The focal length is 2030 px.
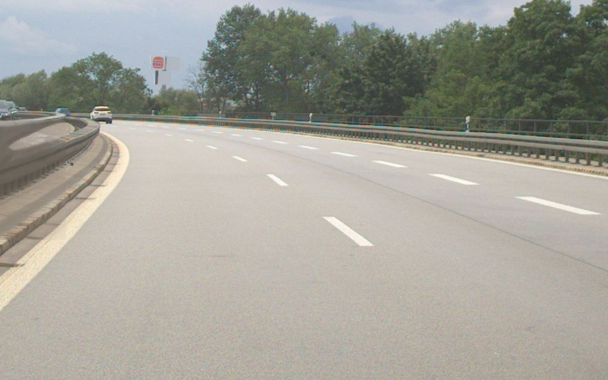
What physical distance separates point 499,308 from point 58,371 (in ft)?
15.2

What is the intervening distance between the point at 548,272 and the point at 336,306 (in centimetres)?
377

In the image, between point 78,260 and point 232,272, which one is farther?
point 78,260

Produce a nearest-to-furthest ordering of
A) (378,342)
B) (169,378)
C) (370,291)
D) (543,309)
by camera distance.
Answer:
(169,378) < (378,342) < (543,309) < (370,291)

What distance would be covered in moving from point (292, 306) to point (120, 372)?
3.97m

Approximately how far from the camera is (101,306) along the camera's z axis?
15.4m

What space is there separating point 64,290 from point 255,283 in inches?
67.6

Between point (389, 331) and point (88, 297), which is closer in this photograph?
point (389, 331)

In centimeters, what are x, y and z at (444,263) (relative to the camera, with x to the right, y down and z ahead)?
(134, 70, 1950)

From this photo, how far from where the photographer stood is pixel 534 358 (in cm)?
1235

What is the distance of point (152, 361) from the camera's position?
12.1 metres

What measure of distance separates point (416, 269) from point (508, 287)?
2.14m

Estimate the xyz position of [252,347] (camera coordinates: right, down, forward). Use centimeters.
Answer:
(-33, 99, 1286)

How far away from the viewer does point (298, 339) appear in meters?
13.3

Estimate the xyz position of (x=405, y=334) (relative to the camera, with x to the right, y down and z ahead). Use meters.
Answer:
(0.68, 0.96, 13.61)

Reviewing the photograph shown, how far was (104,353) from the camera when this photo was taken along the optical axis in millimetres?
12445

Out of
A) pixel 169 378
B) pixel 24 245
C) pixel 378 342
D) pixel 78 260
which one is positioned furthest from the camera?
pixel 24 245

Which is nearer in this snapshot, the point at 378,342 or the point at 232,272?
the point at 378,342

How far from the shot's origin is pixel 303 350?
12.7 meters

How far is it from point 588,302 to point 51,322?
4.34 metres

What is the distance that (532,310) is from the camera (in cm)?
1525

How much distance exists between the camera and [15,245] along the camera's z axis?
801 inches

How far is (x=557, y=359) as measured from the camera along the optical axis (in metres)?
12.3
